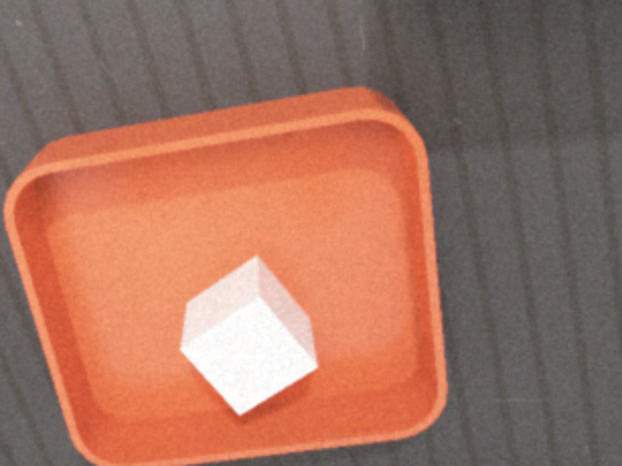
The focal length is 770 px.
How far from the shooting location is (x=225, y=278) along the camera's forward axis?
0.225m

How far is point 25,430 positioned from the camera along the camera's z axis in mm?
246

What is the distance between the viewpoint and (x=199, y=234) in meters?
0.220

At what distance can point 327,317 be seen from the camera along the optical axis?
234mm

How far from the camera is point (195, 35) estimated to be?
201mm

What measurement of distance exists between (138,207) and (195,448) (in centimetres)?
7.4

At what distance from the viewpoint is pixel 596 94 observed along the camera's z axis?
21.8 cm

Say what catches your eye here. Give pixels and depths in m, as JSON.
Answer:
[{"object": "cube", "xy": [248, 335], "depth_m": 0.205}, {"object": "tray", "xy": [203, 225], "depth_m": 0.220}]

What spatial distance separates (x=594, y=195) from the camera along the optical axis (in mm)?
229

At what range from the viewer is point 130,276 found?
224 mm

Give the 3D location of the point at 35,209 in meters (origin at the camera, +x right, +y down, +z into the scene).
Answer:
(-0.078, -0.007, 0.210)

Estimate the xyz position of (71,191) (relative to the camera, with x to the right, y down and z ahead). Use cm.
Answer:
(-6.8, -1.2, 21.2)

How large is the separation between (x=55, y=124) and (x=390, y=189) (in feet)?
0.313
